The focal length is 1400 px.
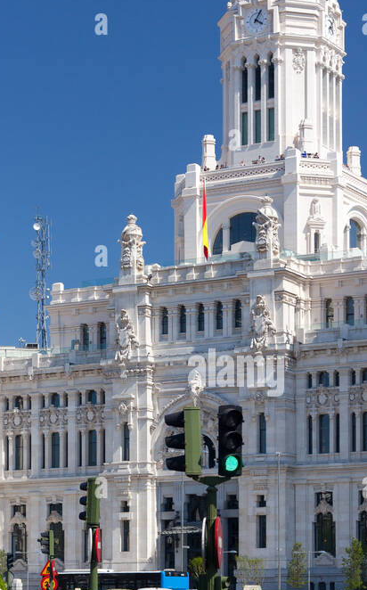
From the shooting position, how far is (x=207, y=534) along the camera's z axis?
64.5 feet

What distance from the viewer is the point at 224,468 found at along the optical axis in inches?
755

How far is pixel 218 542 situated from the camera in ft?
65.1

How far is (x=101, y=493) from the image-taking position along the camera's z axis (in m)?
27.8

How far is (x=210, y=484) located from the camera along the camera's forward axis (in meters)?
20.0

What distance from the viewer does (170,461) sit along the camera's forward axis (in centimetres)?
1974

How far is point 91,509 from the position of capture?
86.6 ft
